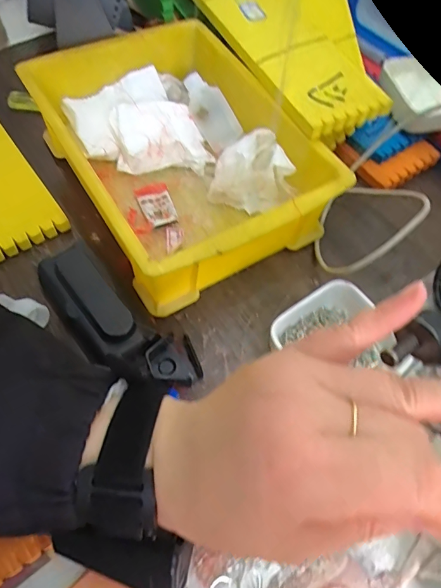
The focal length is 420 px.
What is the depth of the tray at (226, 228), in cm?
37.0
